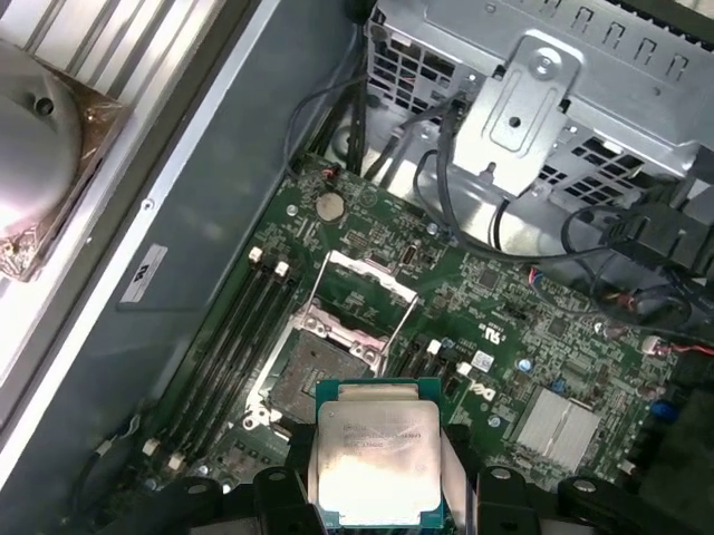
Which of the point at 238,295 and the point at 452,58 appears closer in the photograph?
the point at 452,58

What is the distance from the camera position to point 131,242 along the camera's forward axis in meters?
0.168

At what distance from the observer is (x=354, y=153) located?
0.330m

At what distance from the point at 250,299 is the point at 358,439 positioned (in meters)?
0.177

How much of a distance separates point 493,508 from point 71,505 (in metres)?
0.267

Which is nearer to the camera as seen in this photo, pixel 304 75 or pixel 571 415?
pixel 304 75

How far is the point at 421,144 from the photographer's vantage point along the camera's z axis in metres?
0.334

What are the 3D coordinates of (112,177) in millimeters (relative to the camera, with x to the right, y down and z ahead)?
(-190, -74, 345)

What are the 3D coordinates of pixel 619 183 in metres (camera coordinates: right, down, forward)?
(0.165, -0.056, 0.274)

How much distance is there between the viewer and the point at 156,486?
0.300 meters

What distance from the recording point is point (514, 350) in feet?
1.010

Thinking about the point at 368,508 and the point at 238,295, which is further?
the point at 238,295

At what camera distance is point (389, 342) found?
0.307m

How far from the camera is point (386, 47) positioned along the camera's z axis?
0.869ft

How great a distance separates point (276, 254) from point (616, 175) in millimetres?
226

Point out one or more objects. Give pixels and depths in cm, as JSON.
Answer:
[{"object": "cpu cover", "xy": [363, 291], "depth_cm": 31.3}]

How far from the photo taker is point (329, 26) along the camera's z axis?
10.25 inches

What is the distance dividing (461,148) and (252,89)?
110 mm
